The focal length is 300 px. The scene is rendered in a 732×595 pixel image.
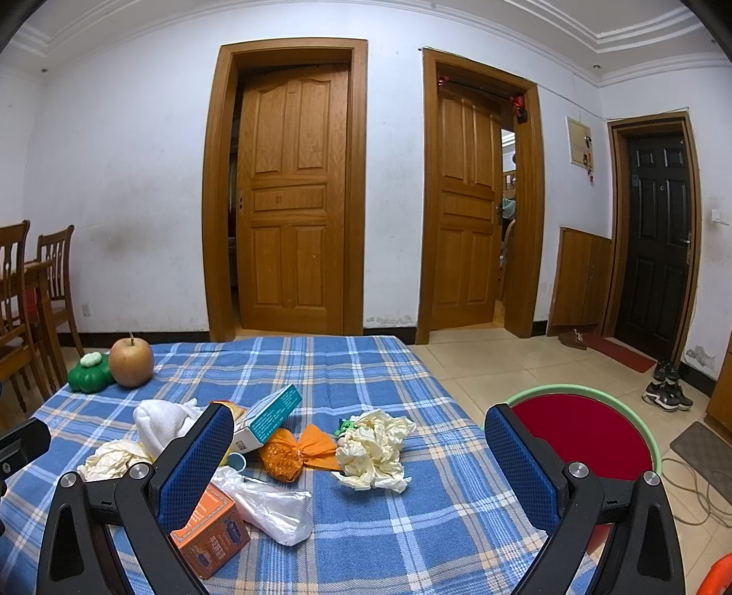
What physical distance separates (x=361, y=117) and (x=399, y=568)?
6.225 ft

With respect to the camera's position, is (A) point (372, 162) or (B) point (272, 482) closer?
(B) point (272, 482)

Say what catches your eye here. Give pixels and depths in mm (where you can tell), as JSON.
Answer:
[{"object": "orange box", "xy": [216, 531], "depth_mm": 110}, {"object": "orange twisted wrapper", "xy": [296, 451], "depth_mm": 209}, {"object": "clear plastic bag", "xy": [270, 508]}, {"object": "teal-and-white carton", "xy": [270, 415], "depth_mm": 219}, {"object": "desk", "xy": [368, 544], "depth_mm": 141}]

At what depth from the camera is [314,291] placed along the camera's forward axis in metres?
2.006

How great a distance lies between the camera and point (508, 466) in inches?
3.05

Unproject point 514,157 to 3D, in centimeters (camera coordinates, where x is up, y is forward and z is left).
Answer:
(124.3, 220.3, -129.1)

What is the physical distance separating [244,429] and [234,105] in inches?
85.25

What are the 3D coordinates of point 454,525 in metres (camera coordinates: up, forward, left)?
(-0.153, 0.154, -0.062)

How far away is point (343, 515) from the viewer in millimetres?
165

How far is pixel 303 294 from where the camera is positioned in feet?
6.628

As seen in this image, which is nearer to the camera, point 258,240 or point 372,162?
point 372,162

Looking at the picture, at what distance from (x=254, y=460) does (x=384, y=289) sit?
64.53 inches

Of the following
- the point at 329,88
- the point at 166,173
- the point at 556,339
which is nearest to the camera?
the point at 166,173

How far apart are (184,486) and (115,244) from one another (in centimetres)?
215.3

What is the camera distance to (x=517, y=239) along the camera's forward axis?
2.112 meters

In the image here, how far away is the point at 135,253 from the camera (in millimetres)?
1497

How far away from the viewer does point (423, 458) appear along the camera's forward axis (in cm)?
22.6

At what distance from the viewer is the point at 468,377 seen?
1.492m
